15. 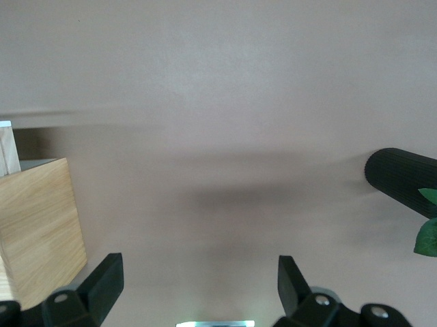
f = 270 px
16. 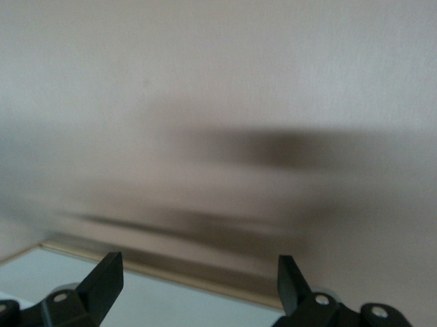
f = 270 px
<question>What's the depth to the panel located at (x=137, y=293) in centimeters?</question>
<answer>Around 23 cm</answer>
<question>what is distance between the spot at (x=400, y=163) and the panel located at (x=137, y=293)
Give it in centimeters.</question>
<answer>Around 24 cm</answer>
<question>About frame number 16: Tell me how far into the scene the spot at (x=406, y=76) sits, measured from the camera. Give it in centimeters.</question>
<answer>Around 17 cm</answer>
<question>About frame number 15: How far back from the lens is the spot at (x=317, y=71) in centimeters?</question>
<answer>Around 52 cm</answer>
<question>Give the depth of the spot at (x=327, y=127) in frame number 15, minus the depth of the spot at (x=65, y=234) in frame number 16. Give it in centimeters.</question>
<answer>22 cm</answer>
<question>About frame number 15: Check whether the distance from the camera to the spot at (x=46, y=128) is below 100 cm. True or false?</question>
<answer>True</answer>
